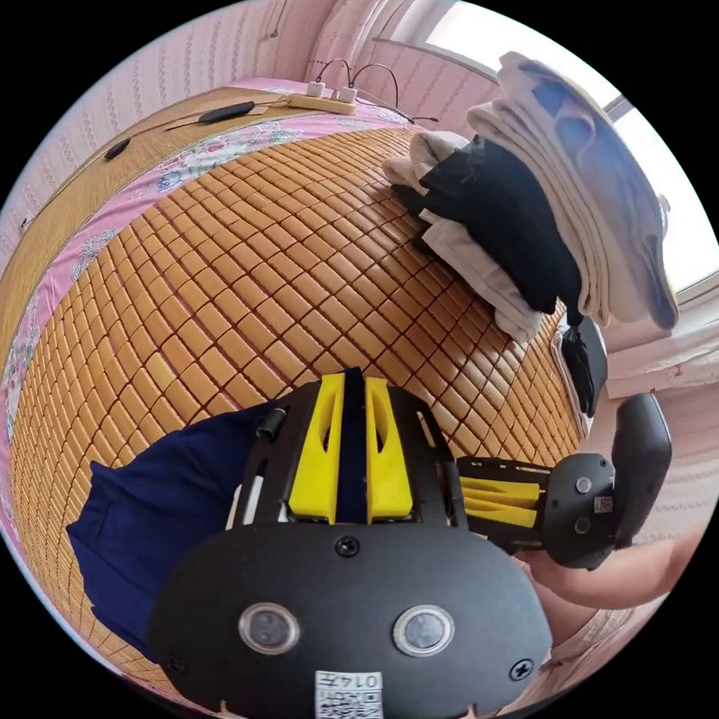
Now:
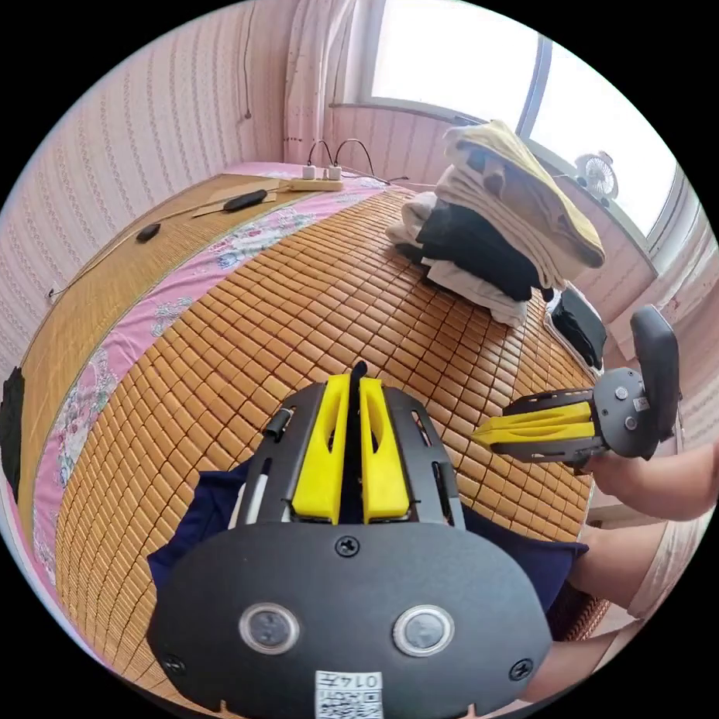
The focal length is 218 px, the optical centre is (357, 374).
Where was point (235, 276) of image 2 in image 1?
[166, 202]
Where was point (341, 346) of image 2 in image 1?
[255, 321]
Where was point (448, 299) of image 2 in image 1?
[444, 277]
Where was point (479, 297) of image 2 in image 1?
[487, 288]
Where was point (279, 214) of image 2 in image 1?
[257, 128]
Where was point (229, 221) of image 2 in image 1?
[197, 134]
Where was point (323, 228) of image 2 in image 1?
[303, 148]
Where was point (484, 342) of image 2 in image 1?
[474, 351]
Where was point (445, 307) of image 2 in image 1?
[436, 289]
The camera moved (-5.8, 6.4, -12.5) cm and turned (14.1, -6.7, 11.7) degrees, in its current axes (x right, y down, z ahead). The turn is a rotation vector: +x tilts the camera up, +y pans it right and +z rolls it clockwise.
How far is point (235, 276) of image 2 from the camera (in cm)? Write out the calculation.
Same point in image 1: (166, 202)
Lens distortion: too large to triangulate
Estimated depth ≈ 42.1 cm
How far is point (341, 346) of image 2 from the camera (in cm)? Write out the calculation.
Same point in image 1: (255, 321)
Lens distortion: too large to triangulate
Estimated depth ≈ 35.1 cm
